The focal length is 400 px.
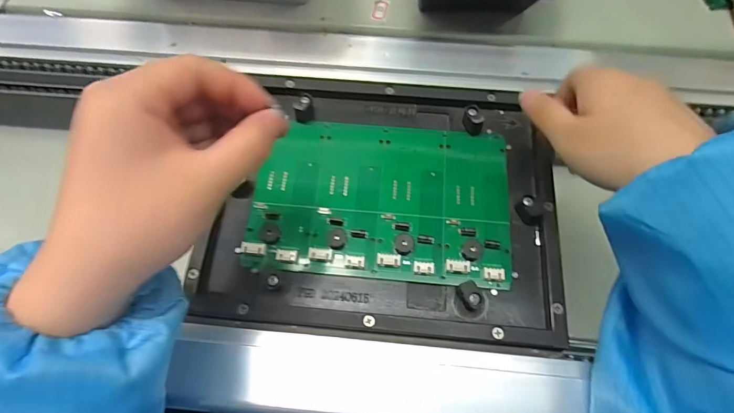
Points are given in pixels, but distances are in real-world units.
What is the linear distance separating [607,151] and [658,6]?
260 mm

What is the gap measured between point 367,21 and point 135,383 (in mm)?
313

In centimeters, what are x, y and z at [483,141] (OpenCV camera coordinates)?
(9.0, -5.0, 31.0)

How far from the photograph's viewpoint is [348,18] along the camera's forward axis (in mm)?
351

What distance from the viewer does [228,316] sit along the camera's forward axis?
251mm

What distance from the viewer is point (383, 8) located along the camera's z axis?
1.164ft

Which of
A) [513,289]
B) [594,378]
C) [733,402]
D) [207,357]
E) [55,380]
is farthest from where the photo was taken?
[207,357]

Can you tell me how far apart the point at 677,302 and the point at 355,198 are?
192mm

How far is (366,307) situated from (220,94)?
0.15m

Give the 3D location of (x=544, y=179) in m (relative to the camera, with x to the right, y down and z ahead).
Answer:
(0.127, -0.019, 0.289)

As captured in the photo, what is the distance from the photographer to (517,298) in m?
0.26

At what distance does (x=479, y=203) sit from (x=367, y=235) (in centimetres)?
8.3

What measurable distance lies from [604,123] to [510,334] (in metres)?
0.13

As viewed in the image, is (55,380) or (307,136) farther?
(307,136)

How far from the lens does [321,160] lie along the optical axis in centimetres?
30.4

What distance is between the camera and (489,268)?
263 millimetres

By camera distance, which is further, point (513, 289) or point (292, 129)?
point (292, 129)

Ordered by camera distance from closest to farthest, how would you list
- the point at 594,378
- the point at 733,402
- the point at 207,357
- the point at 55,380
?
the point at 55,380 → the point at 733,402 → the point at 594,378 → the point at 207,357

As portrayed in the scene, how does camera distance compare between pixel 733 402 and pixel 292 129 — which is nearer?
pixel 733 402

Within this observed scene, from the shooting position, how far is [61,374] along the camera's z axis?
135 mm

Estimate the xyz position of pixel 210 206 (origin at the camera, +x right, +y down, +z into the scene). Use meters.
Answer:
(-0.065, 0.000, 0.166)

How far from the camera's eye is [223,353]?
0.994 feet

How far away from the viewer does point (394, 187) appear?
0.29 metres
